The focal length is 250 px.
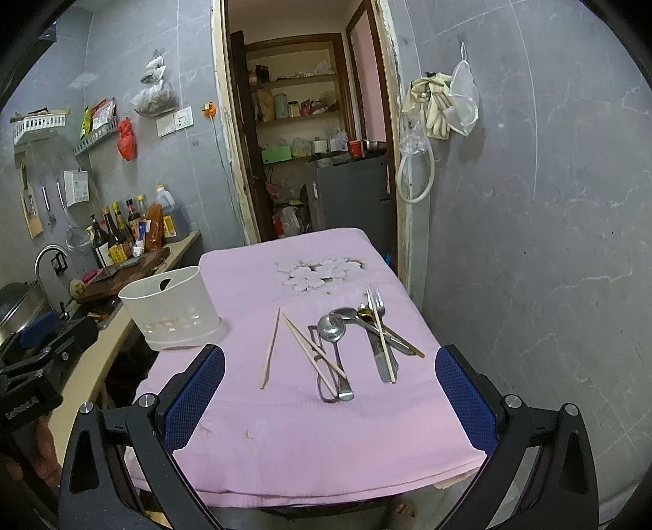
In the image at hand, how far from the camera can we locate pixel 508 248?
62.3 centimetres

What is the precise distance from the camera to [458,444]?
19.8 cm

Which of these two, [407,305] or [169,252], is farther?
[169,252]

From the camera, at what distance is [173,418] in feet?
0.20

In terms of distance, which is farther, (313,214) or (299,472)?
(313,214)

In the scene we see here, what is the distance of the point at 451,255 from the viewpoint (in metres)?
0.98

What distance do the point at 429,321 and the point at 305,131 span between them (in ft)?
6.25

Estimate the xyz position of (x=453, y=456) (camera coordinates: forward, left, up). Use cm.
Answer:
(18.9, -13.3, -19.2)

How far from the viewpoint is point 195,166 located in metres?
0.87

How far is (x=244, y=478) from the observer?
0.605 feet

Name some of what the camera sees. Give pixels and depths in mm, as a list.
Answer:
- metal ladle [332,330]: 381 mm
- fork [379,322]: 378 mm
- grey tiled wall [530,245]: 524 mm
- white slotted utensil holder [171,312]: 352 mm
- pink tablecloth [326,428]: 242 mm
- single chopstick [270,349]: 370 mm

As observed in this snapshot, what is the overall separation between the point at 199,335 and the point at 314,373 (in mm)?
216

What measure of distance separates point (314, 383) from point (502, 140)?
0.77m

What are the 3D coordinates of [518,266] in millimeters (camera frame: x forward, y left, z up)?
(589, -569, 25)

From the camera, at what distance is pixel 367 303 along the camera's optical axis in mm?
440

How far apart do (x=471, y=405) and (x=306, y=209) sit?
78.70 inches

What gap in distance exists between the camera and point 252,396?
28.7 centimetres

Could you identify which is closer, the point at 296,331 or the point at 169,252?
the point at 296,331
